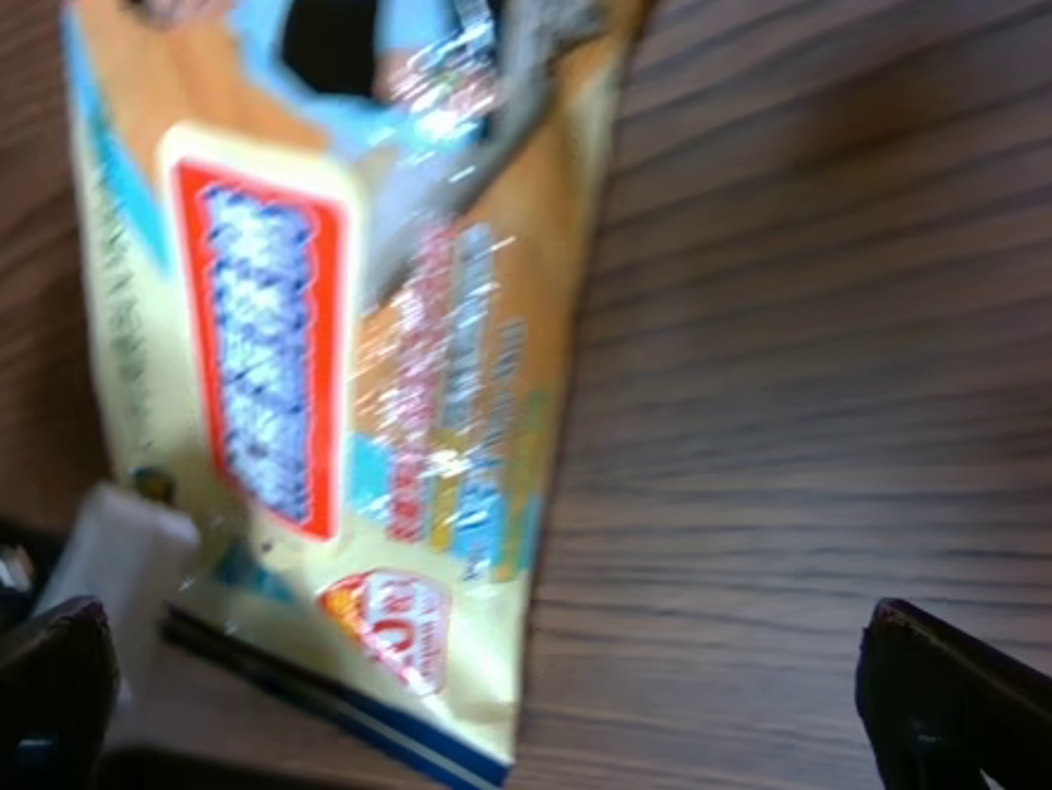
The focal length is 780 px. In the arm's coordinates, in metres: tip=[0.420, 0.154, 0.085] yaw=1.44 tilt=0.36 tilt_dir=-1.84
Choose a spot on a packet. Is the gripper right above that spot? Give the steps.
Packet: pixel (343, 86)
Where the gripper would land: (626, 371)
Error right in the picture ≈ -0.045 m
Error up in the picture ≈ 0.062 m
Picture right, in the arm's axes = (cos(yaw), sin(yaw)) = (cos(1.44), sin(1.44)) = (0.130, 0.991)
Picture up, in the arm's axes = (-sin(yaw), cos(yaw)) = (-0.991, 0.130)
Move = error right × picture right + error up × picture up = -0.045 × (0.130, 0.991) + 0.062 × (-0.991, 0.130) = (-0.067, -0.037) m
New position = tip + move = (0.420, 0.154) + (-0.067, -0.037) = (0.353, 0.117) m
Distance to move = √((-0.067)² + (-0.037)²) = 0.077 m
Lined up (within 0.02 m)? 0.077 ≥ 0.02, so no
